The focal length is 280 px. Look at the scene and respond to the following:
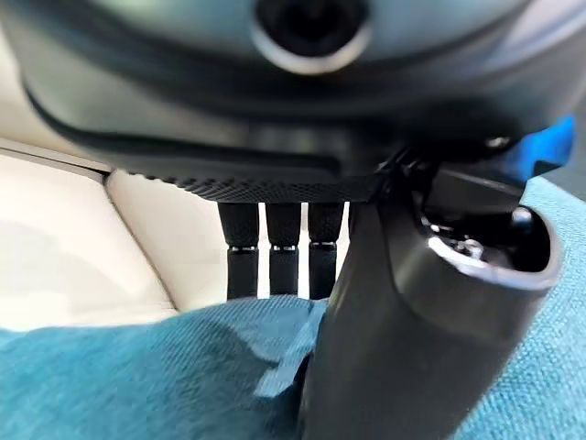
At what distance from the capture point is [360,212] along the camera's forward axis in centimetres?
7.9

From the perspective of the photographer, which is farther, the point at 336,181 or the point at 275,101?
the point at 336,181

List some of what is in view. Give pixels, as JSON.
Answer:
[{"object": "cloth", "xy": [137, 375]}]

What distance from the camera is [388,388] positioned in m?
0.072

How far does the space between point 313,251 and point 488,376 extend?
0.326ft

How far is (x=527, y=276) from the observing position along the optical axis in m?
0.053

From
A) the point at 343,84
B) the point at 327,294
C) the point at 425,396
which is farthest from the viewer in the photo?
the point at 327,294

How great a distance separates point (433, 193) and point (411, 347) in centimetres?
3.5

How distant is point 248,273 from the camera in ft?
0.488

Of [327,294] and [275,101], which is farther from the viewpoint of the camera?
[327,294]

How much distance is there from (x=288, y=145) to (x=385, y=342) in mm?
50

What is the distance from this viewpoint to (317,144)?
0.058m

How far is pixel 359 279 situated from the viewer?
2.90 inches

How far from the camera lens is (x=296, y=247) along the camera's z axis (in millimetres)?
155

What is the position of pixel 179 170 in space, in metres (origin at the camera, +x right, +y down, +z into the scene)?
(-0.031, -0.015, 0.068)

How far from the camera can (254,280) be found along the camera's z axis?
0.150 metres

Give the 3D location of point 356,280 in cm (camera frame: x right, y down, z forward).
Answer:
(1.4, 1.4, 7.5)

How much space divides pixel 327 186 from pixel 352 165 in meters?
0.015
